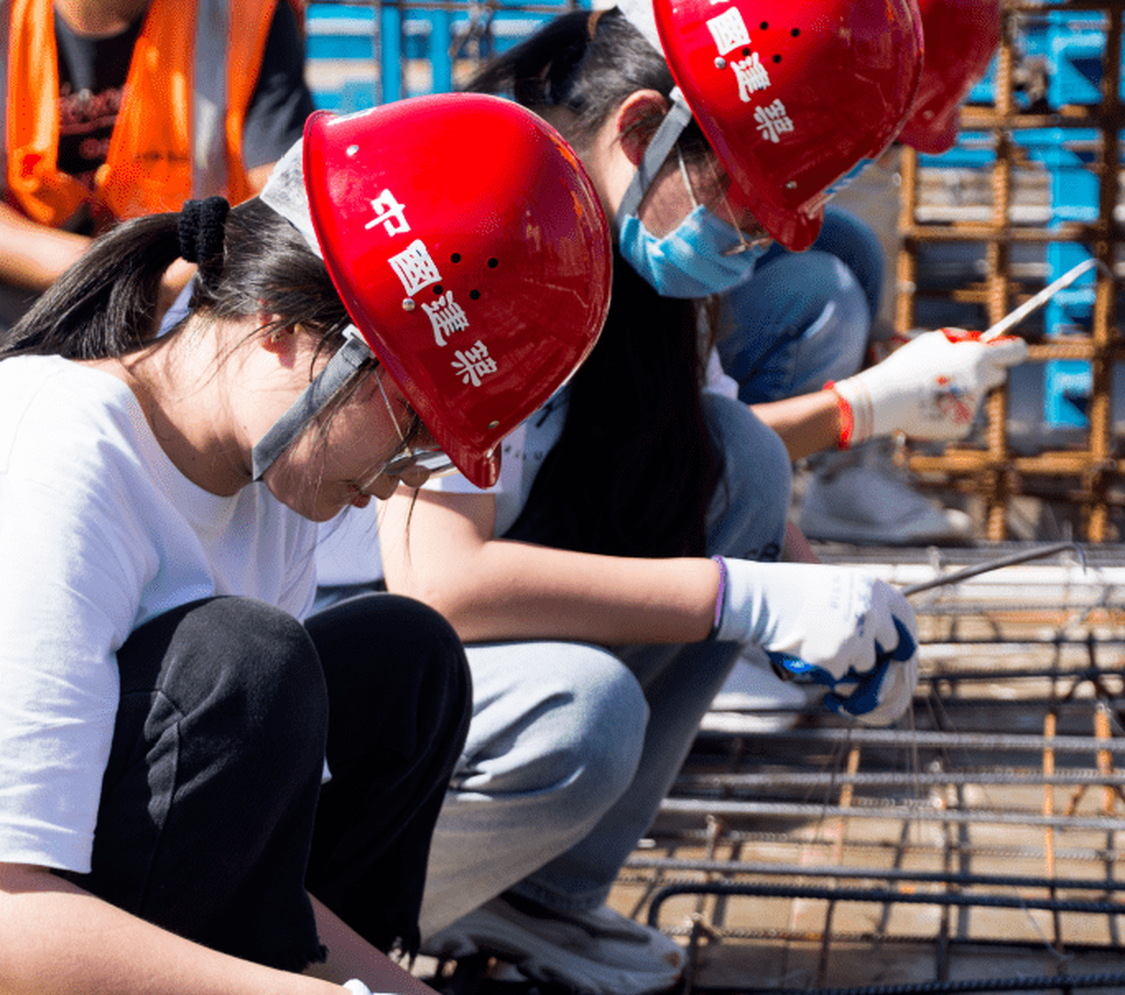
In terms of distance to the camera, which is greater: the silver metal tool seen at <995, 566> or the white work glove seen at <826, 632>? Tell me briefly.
That would be the silver metal tool.
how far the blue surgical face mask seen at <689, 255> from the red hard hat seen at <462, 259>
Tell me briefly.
The distance is about 0.49m.
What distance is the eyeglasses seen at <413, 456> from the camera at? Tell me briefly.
It's 1.40m away.
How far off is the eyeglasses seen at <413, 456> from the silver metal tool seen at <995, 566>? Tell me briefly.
It's about 0.73m.
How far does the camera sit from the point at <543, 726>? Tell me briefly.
Estimated at 1.59m.
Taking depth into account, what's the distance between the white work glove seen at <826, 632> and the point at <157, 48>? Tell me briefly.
About 0.93m.
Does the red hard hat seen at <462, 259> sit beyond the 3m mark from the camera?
No
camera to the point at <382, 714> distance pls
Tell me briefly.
Roughly 1.49m.
